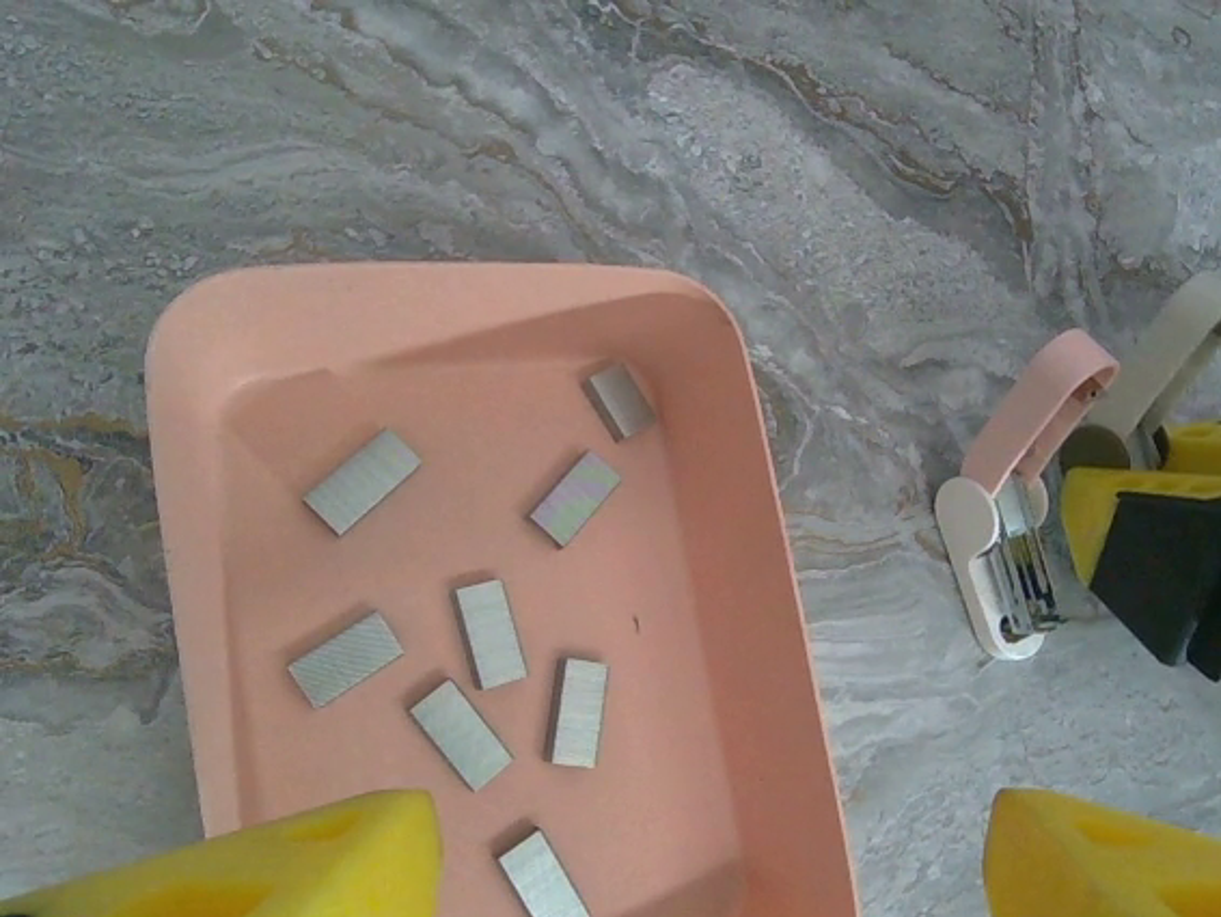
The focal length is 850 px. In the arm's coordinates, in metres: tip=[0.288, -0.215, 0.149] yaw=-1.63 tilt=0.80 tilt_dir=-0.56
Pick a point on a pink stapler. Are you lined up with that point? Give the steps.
Pink stapler: pixel (989, 508)
Where the gripper would land, going straight down: (478, 776)
Error right in the picture ≈ 0.152 m
Error up in the picture ≈ 0.079 m
Picture right, in the arm's axes = (cos(yaw), sin(yaw)) = (cos(-1.63), sin(-1.63)) = (-0.059, -0.998)
Picture up, in the arm's axes = (-sin(yaw), cos(yaw)) = (0.998, -0.059)
Move = error right · picture right + error up · picture up = 0.152 · (-0.059, -0.998) + 0.079 · (0.998, -0.059) = (0.070, -0.156) m
Target = tip + move = (0.288, -0.215) + (0.070, -0.156) = (0.358, -0.371) m
Length of the move = √(0.070² + (-0.156)²) = 0.171 m
Lined up (within 0.02 m)? 0.171 ≥ 0.02, so no
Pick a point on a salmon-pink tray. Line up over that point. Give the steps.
Salmon-pink tray: pixel (702, 851)
Where the gripper would land, going straight down: (478, 776)
Error right in the picture ≈ 0.062 m
Error up in the picture ≈ -0.021 m
Picture right, in the arm's axes = (cos(yaw), sin(yaw)) = (cos(-1.63), sin(-1.63)) = (-0.059, -0.998)
Picture up, in the arm's axes = (-sin(yaw), cos(yaw)) = (0.998, -0.059)
Move = error right · picture right + error up · picture up = 0.062 · (-0.059, -0.998) + (-0.021) · (0.998, -0.059) = (-0.025, -0.061) m
Target = tip + move = (0.288, -0.215) + (-0.025, -0.061) = (0.263, -0.276) m
Length of the move = √((-0.025)² + (-0.061)²) = 0.066 m
Lined up before moving (within 0.02 m)? 0.066 ≥ 0.02, so no
